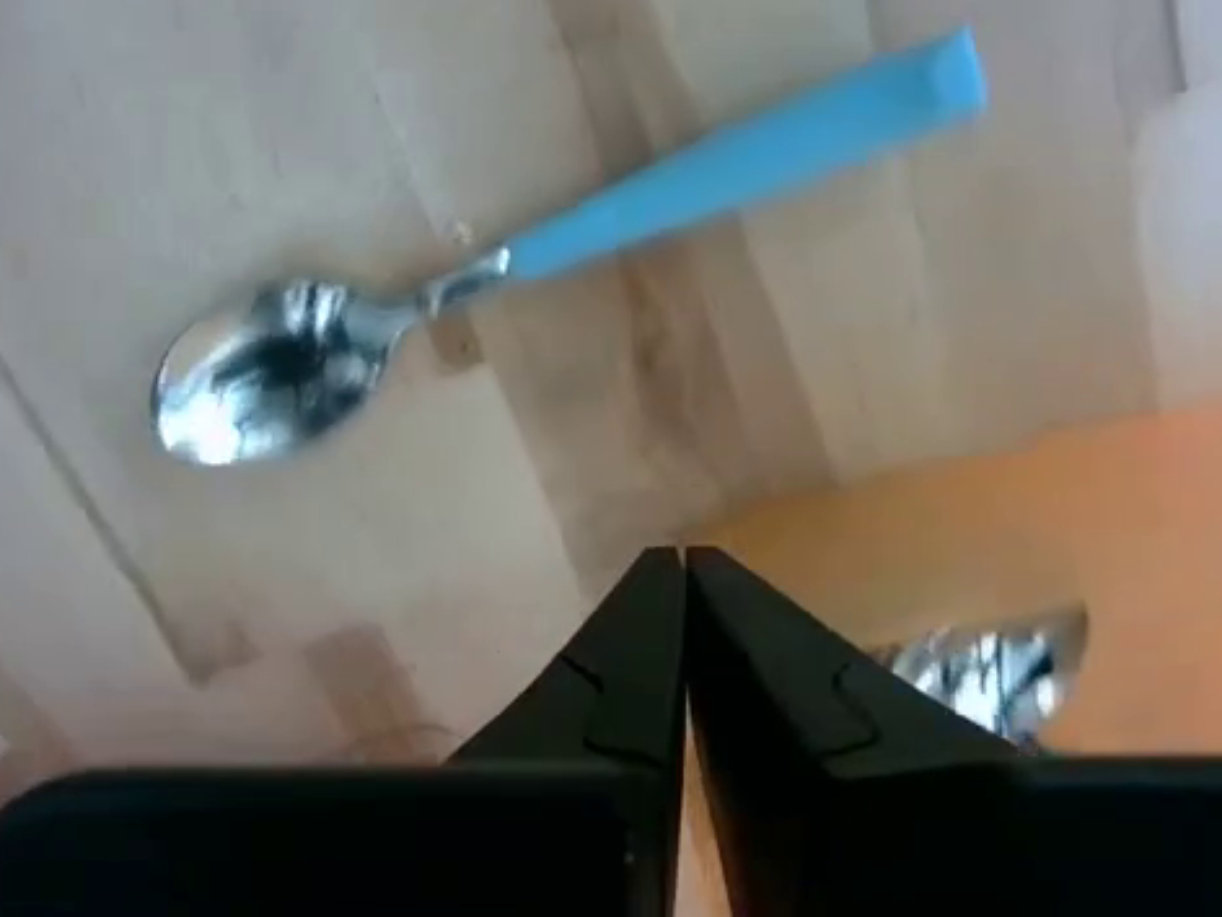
Ranked by vertical place in the image, with rank 1 nearest the top edge, which of the spoon at (270, 374) or the blue utensil handle at (915, 91) has the higher-numbered rank?
the spoon

Is pulling the blue utensil handle at (915, 91) to the left in the photo a way to move it away from the spoon at (270, 374)?
no

When shrinking the frame from the left edge only, which survives the crop longest, the spoon at (270, 374) or the blue utensil handle at (915, 91)?
the blue utensil handle

